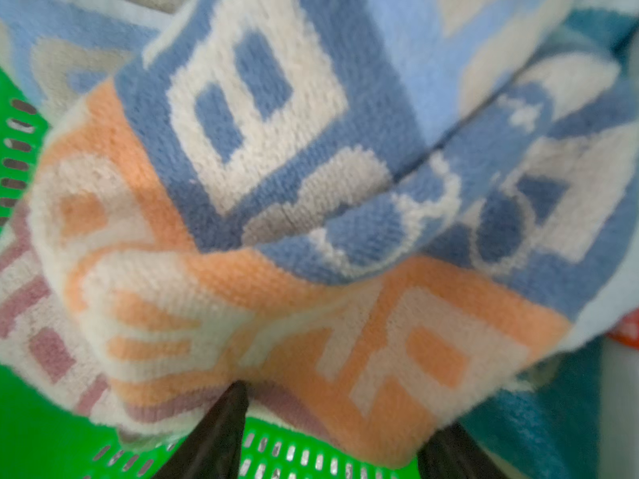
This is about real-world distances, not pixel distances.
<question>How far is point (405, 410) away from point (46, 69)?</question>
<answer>15.4 cm</answer>
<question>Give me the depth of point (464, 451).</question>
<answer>6.2 cm</answer>
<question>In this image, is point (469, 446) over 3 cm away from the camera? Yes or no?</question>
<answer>yes</answer>
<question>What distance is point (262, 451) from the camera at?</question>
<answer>13.3 cm</answer>
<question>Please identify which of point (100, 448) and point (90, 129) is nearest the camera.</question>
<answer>point (90, 129)</answer>
